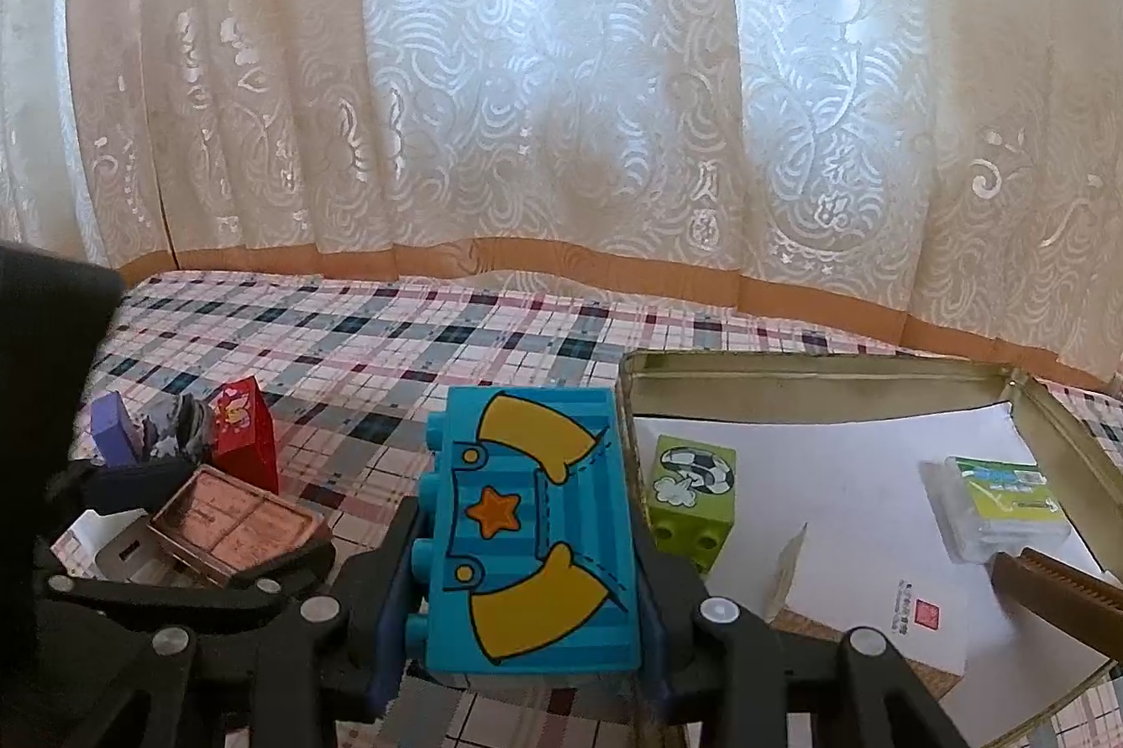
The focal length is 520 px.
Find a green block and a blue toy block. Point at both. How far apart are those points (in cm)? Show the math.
Green block: pixel (688, 494), depth ~ 16.7 cm
Blue toy block: pixel (525, 567), depth ~ 9.1 cm
Offset across the image ~ 5.8 cm
Depth offset = 16.7 - 9.1 = 7.6 cm
Distance = sqrt(offset across the image**2 + depth offset**2) = sqrt(5.8**2 + 7.6**2) = 9.6 cm
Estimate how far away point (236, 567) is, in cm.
15.8
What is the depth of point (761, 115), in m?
0.289
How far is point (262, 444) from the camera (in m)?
0.221
